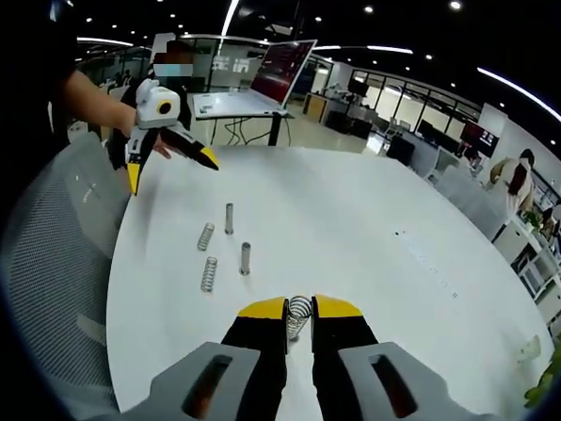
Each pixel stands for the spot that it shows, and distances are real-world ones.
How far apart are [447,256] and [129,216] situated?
29.44 inches

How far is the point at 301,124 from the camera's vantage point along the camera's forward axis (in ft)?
14.818

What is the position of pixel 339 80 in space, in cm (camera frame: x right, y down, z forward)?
(178.1, -410.6, 513.0)

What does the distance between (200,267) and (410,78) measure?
6.911 m

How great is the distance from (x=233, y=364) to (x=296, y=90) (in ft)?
21.099

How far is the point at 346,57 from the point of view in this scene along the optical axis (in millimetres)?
4793

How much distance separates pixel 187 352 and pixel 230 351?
0.180m

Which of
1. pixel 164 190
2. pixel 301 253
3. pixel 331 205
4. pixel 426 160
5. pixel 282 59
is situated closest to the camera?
pixel 301 253

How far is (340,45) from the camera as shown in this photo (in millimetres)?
4131

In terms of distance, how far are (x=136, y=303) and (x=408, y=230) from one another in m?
0.591

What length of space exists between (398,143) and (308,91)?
3.108m

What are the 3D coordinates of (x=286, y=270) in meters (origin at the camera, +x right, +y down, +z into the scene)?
(0.009, 0.091, 0.293)

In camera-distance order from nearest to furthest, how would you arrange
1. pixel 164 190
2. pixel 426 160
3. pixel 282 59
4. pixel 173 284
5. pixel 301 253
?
pixel 173 284 < pixel 301 253 < pixel 164 190 < pixel 282 59 < pixel 426 160

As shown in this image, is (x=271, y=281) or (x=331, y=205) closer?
(x=271, y=281)

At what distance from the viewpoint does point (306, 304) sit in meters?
0.115

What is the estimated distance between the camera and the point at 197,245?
0.289 metres

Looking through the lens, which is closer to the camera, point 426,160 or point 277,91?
point 277,91

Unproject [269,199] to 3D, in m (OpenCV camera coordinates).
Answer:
(-0.024, -0.025, 0.438)

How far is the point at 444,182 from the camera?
2.543 feet

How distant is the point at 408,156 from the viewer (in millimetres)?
3912

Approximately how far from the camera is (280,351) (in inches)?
2.39

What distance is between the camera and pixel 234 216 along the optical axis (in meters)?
0.370
